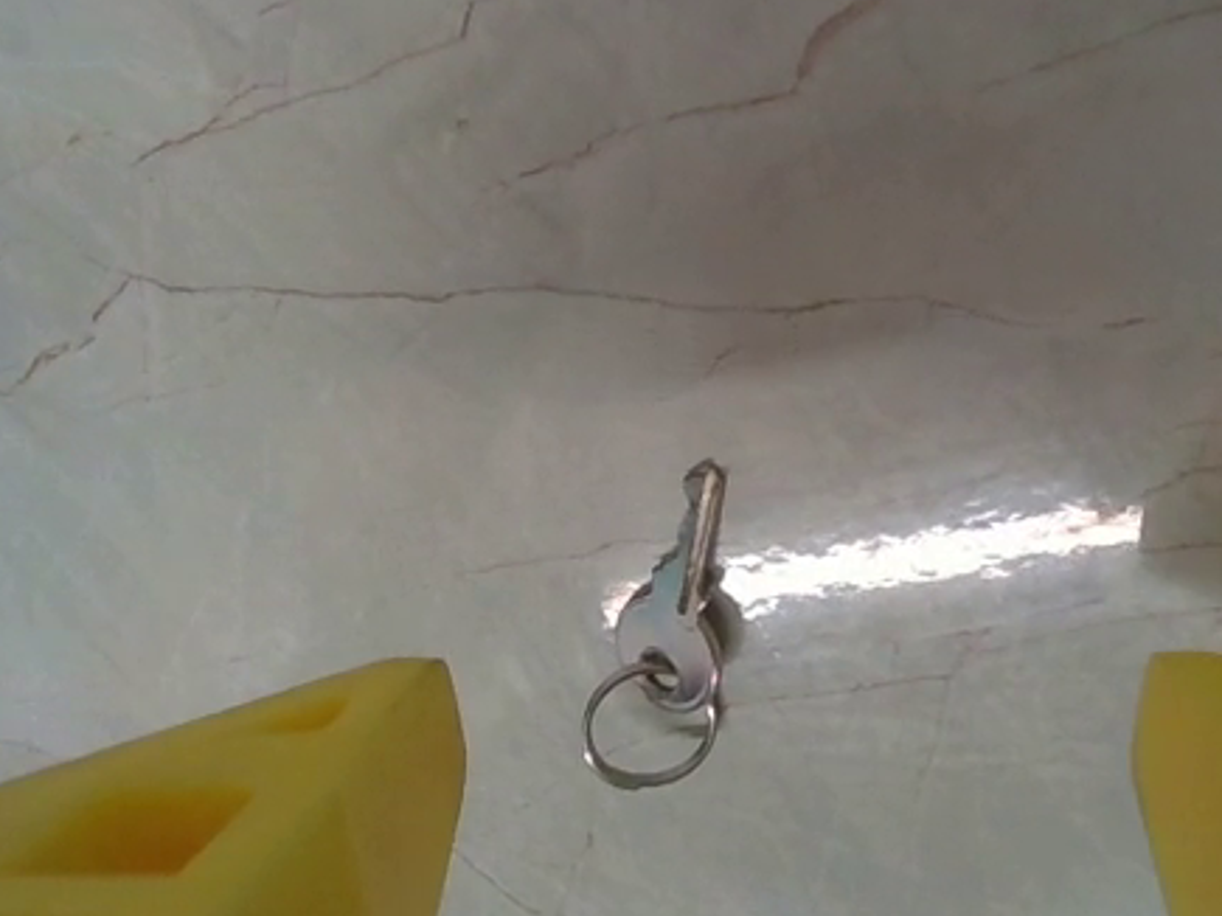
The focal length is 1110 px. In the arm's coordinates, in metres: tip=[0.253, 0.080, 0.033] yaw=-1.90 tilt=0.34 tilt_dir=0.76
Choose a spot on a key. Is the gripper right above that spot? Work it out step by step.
Key: pixel (698, 574)
Spot straight below the gripper: (862, 563)
Error right in the picture: about -0.018 m
Error up in the picture: about -0.004 m
Picture right, in the arm's axes = (cos(yaw), sin(yaw)) = (cos(-1.90), sin(-1.90)) = (-0.323, -0.946)
Picture up, in the arm's axes = (-sin(yaw), cos(yaw)) = (0.946, -0.323)
Move = error right * picture right + error up * picture up = -0.018 * (-0.323, -0.946) + (-0.004) * (0.946, -0.323) = (0.002, 0.018) m
Goal = tip + move = (0.253, 0.080) + (0.002, 0.018) = (0.255, 0.098) m
Distance to move = sqrt(0.002^2 + 0.018^2) = 0.018 m
Lined up (within 0.02 m)? 0.018 < 0.02, so yes
